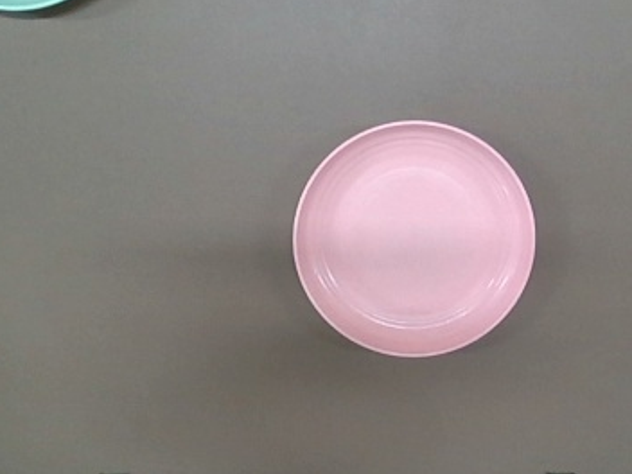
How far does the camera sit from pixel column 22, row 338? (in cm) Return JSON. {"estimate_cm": 63.5}
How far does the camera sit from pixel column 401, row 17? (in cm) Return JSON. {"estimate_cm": 55.2}
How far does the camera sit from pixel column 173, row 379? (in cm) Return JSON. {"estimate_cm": 63.2}
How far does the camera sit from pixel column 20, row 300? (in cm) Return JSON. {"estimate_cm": 62.8}
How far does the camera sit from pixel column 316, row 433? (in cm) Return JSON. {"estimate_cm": 63.2}
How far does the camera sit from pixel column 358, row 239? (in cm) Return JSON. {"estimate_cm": 58.5}
